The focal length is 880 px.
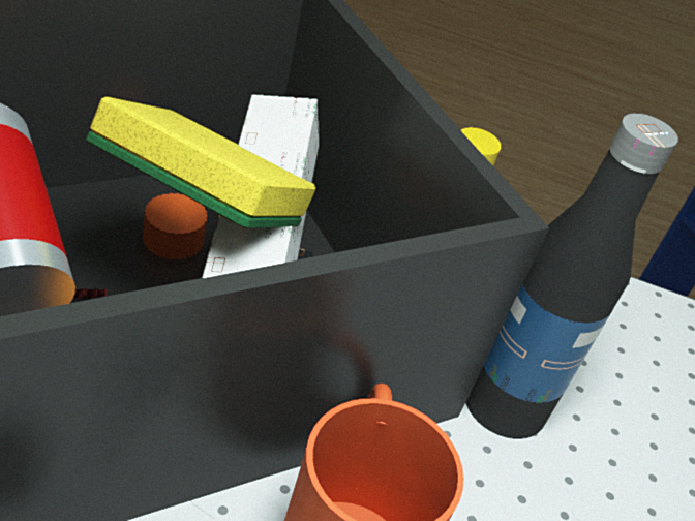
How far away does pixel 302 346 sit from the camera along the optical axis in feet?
1.481

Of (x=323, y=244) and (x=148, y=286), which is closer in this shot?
(x=148, y=286)

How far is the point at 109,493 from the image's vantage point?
1.516ft

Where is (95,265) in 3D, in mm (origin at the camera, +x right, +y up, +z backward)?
(-177, -3, -622)

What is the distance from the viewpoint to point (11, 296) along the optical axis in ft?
1.446

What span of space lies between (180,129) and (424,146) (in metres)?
0.153

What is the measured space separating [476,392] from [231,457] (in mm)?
180

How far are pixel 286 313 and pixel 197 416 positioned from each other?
0.076 metres

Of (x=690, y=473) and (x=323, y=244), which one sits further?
(x=323, y=244)

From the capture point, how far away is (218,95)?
0.685 meters

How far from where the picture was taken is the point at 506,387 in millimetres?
563

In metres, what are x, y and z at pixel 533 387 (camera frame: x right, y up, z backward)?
(0.117, -0.079, -0.554)

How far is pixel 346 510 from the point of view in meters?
0.519

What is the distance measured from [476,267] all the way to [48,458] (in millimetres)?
236

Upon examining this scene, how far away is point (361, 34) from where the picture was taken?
600mm

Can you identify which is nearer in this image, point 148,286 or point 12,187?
point 12,187

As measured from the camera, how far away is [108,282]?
2.010 ft
